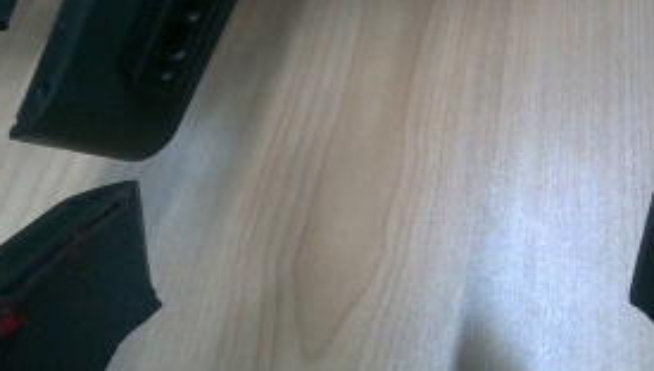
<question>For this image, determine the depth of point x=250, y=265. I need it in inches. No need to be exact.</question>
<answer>6 in</answer>
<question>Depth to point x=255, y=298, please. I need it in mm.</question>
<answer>136 mm</answer>
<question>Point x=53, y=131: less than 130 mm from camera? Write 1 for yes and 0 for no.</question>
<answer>1</answer>
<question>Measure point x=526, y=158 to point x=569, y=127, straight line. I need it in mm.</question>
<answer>19 mm</answer>
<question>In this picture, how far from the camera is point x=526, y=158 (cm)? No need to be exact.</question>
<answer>15 cm</answer>
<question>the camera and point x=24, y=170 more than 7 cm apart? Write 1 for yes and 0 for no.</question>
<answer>1</answer>
